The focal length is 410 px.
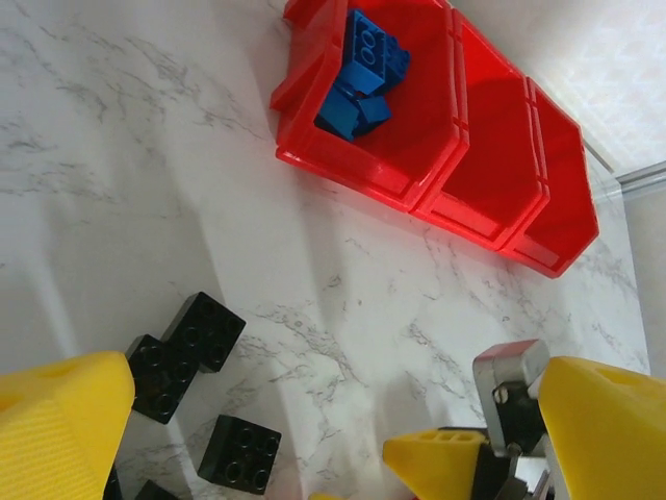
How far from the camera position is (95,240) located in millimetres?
207

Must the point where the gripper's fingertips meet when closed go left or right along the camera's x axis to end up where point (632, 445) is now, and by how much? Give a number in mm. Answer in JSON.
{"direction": "right", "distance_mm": 52}

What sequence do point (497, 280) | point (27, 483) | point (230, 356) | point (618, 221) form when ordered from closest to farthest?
point (27, 483)
point (230, 356)
point (497, 280)
point (618, 221)

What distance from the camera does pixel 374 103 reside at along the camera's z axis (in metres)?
0.32

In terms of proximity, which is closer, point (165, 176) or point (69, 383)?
point (69, 383)

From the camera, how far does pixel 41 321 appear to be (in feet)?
0.61

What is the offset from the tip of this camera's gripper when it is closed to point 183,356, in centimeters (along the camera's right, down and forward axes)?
(-7.4, 2.4, 10.5)

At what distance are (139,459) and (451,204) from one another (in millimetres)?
276

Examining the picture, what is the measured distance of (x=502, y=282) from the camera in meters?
0.44

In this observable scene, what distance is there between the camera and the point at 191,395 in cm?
21.8

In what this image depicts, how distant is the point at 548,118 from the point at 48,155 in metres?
0.47

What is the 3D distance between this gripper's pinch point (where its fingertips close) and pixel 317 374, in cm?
18.2

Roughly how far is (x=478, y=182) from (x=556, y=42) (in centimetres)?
33.5

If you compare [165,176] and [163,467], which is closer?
[163,467]

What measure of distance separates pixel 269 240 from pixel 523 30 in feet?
1.73

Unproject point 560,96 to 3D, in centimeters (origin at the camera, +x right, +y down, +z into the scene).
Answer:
(37.8, -25.1, 66.6)

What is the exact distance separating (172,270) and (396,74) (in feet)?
0.79

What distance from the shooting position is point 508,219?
0.38 m

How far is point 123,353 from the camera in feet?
0.67

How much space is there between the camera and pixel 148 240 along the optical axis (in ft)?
0.73

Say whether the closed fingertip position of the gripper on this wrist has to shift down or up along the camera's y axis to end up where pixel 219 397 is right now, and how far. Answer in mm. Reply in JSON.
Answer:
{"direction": "down", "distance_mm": 53}

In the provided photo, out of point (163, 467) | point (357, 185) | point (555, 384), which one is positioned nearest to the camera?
point (555, 384)

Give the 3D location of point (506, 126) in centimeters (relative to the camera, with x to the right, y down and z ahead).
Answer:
(17.5, -12.2, 40.5)

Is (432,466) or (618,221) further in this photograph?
(618,221)

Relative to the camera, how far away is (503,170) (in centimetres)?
39.3

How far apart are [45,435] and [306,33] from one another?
0.992 feet

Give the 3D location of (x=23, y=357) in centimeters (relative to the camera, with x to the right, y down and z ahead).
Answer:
(-13.7, 4.8, 17.9)
